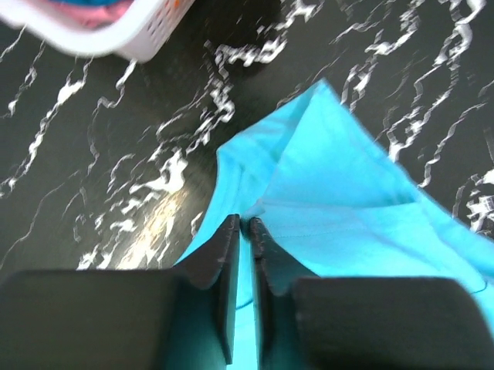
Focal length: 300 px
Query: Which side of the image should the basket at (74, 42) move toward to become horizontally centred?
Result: right
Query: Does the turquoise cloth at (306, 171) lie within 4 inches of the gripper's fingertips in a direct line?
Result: no
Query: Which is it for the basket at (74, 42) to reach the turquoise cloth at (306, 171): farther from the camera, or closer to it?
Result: farther
